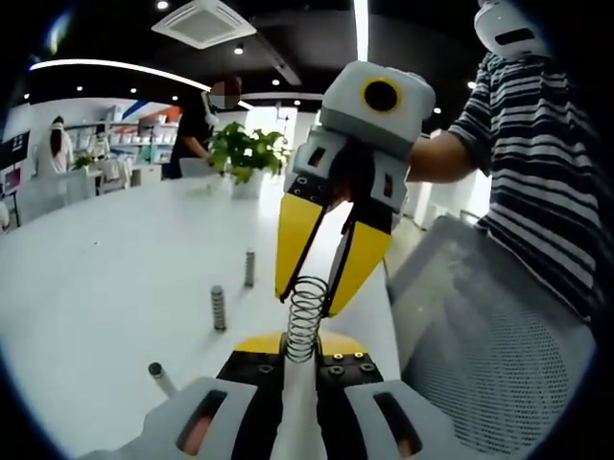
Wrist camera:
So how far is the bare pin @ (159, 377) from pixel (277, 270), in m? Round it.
About 0.11 metres, straight-line.
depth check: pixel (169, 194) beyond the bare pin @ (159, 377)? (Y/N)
Y.
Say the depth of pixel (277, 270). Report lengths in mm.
Around 82 millimetres.
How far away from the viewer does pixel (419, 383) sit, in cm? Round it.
Maybe 16 centimetres.
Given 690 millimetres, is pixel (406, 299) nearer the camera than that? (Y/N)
Y.
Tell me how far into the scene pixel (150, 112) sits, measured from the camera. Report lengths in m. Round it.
Roughly 3.09 metres.
